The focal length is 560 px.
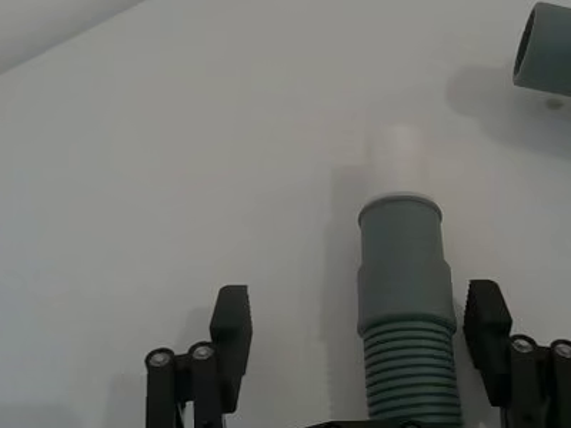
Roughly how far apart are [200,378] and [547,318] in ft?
0.30

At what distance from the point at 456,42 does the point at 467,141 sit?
0.05 m

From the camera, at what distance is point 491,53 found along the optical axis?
20.3 centimetres

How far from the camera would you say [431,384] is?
129 millimetres

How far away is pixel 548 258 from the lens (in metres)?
0.15

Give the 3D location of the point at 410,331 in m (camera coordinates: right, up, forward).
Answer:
(0.031, -0.029, 0.137)

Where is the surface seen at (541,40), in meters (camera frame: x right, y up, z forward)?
(0.076, 0.051, 0.161)

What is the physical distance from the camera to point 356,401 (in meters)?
0.14

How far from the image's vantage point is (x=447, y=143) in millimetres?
181

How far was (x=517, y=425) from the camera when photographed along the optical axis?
11.2cm

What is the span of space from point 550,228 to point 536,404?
0.204ft

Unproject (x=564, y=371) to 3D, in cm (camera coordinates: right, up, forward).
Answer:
(6.4, -3.6, 12.2)

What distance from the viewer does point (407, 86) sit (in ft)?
0.65

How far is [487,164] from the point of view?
0.573ft

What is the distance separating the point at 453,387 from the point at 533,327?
0.03 metres

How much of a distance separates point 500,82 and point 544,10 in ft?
0.12

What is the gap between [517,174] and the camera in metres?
0.17
